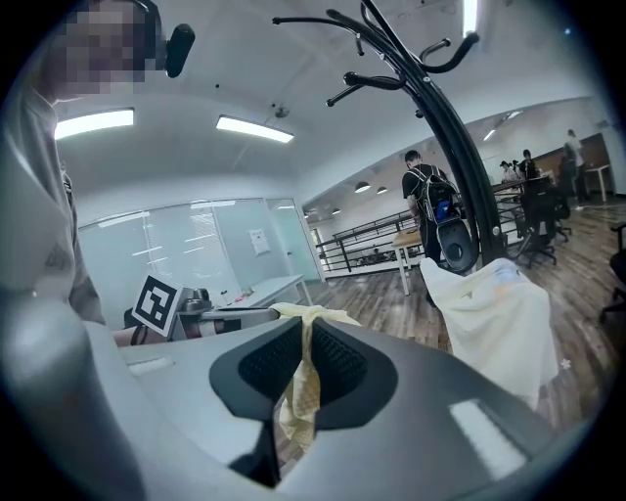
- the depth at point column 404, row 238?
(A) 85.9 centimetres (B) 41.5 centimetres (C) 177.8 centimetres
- (C)
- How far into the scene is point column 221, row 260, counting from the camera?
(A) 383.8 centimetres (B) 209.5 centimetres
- (B)
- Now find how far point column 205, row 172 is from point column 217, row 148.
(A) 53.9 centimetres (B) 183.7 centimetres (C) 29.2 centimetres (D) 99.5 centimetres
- (A)
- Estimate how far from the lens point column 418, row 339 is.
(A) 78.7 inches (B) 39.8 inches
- (B)
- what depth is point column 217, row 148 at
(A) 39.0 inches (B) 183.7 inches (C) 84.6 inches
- (C)
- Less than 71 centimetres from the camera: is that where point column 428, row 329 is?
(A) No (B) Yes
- (A)
